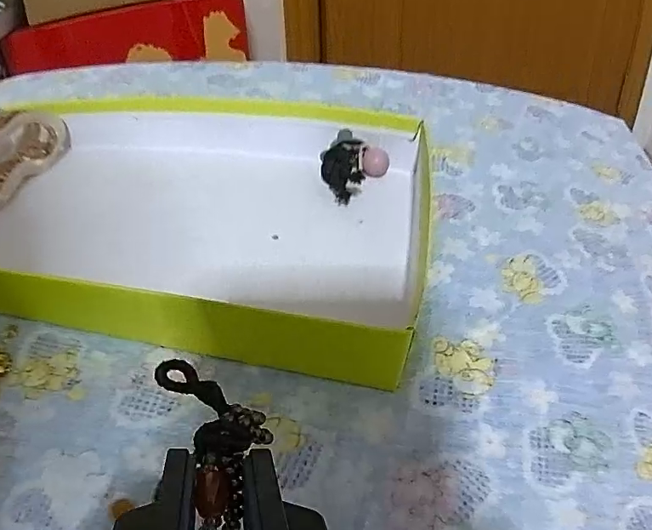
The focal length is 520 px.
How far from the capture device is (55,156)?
11.59 inches

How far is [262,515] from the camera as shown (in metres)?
0.083

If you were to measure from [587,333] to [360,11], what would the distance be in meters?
0.875

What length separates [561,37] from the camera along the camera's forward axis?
102.2cm

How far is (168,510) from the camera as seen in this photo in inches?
3.22

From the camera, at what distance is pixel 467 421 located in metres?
0.176

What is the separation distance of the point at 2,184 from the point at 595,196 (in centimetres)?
35.5

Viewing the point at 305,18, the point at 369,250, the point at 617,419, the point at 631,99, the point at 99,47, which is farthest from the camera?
the point at 631,99

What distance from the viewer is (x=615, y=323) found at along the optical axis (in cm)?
21.6

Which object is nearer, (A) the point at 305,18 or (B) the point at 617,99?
(A) the point at 305,18

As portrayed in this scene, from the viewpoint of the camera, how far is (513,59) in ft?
3.428

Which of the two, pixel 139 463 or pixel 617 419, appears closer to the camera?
pixel 139 463

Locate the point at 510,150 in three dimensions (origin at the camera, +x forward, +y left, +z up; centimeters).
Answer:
(32.3, -12.3, 7.6)

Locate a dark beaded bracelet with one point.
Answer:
(221, 445)

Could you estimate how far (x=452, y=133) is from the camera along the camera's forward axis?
1.094 feet

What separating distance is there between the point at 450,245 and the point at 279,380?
11.1 cm

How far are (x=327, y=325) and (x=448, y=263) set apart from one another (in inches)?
3.68

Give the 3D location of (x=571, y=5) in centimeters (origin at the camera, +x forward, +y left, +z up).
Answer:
(97.2, -57.2, 58.2)
